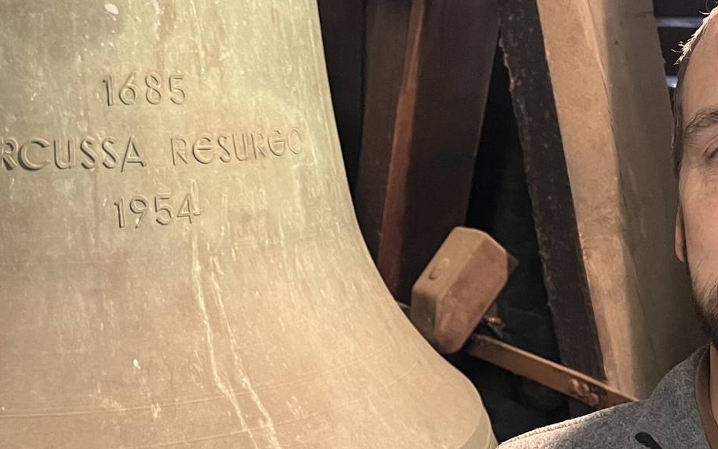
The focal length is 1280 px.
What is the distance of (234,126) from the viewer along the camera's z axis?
1.29m

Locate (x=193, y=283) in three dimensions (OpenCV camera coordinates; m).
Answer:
(-0.16, 0.06, 1.25)

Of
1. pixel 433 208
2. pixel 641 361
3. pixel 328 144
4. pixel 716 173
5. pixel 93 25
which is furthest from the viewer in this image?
pixel 433 208

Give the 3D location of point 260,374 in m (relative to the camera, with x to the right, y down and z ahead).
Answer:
(-0.10, 0.15, 1.25)

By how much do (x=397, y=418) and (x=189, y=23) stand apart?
45 centimetres

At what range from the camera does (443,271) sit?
2122 mm

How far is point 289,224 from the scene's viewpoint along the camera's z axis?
1.34 meters

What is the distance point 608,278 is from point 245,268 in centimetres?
81

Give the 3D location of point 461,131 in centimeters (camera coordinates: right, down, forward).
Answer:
(19, -17, 239)

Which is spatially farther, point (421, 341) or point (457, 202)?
point (457, 202)

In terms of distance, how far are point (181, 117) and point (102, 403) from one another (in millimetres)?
290

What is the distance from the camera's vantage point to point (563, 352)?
2032 mm

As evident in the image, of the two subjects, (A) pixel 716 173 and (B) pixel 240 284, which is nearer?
(A) pixel 716 173

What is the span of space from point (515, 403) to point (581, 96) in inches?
29.0

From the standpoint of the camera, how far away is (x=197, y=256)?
1259 mm

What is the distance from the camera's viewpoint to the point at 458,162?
2418mm

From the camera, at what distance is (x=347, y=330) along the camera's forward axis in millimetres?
1357

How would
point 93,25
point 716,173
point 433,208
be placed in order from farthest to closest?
1. point 433,208
2. point 93,25
3. point 716,173

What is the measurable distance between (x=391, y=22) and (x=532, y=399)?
0.75m

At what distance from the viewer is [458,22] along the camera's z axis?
2306 mm

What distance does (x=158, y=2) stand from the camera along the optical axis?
4.08ft

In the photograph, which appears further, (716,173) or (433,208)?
(433,208)

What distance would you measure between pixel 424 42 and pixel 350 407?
1147 mm
